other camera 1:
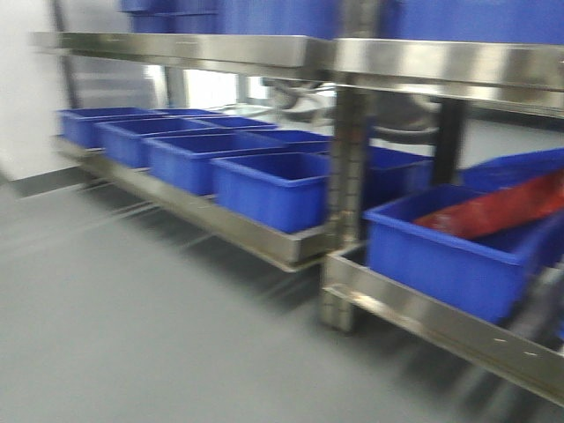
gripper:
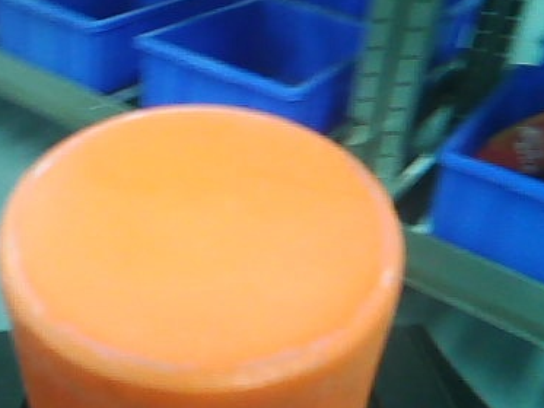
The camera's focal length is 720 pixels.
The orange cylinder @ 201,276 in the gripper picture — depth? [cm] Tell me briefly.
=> Close to 8.7 centimeters.
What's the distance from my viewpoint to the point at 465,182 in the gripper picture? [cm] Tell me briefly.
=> About 117.0 centimeters from the camera.
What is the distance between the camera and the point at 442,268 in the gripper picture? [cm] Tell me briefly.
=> Somewhere near 127.7 centimeters.
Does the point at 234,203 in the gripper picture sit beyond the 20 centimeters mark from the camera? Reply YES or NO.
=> NO.
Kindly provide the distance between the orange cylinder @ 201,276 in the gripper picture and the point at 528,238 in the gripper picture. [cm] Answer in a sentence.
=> My estimate is 114.5 centimeters.
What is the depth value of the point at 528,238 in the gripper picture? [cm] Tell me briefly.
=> Maybe 116.1 centimeters.
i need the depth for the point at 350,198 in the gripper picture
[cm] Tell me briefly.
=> 9.9 centimeters from the camera.
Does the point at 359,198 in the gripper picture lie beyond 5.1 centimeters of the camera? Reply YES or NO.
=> YES.
